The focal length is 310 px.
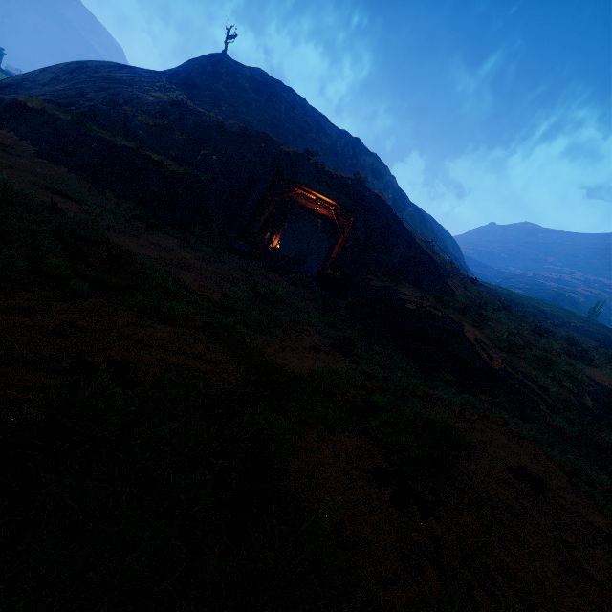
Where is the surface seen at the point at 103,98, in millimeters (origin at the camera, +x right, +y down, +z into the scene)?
(-14850, -15202, 22469)

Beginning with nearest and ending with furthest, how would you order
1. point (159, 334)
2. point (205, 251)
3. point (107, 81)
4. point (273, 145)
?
point (159, 334) → point (205, 251) → point (273, 145) → point (107, 81)

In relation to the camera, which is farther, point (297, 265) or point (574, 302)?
point (574, 302)

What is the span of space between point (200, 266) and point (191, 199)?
7.18 metres

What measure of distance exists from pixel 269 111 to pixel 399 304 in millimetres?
38857

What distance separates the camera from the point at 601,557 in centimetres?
333

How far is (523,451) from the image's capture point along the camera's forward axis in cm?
546

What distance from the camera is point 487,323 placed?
1470cm

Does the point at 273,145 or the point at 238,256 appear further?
the point at 273,145

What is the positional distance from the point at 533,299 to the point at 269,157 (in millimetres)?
53423

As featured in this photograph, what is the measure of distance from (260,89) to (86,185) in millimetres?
39113

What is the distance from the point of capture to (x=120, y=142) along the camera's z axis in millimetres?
14477

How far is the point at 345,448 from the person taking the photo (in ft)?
9.98

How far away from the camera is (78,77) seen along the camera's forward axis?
30609 millimetres

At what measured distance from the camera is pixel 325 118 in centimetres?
4644

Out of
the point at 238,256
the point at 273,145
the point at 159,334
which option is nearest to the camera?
the point at 159,334

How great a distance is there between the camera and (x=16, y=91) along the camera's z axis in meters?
28.8

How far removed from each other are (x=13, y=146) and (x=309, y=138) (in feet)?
122

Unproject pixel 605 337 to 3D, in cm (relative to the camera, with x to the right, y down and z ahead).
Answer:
(3548, 368, 3622)

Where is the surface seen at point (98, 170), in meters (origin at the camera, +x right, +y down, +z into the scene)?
(-8.52, -5.57, 12.59)

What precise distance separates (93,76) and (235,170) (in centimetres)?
2481

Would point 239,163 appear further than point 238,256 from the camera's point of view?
Yes

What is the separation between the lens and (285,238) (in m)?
31.0
